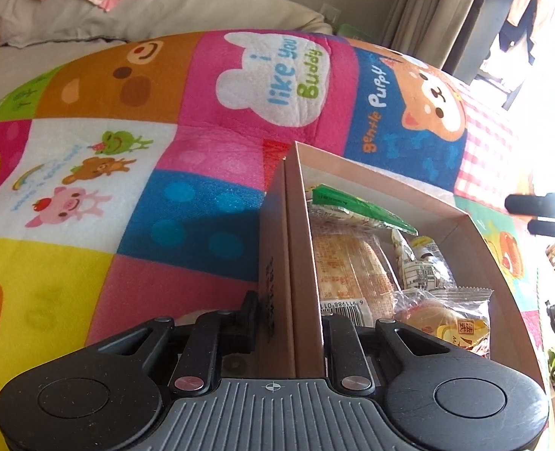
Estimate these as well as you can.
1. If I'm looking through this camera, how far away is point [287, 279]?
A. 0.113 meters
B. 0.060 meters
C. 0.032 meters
A
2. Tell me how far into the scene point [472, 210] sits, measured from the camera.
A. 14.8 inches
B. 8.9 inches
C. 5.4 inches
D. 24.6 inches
A
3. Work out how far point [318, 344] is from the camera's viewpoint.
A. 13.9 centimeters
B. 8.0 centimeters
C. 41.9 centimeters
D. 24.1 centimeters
B
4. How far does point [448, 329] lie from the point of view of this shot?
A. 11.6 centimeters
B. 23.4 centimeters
A
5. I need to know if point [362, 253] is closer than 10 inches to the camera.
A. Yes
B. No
A
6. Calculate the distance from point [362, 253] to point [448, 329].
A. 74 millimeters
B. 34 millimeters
A
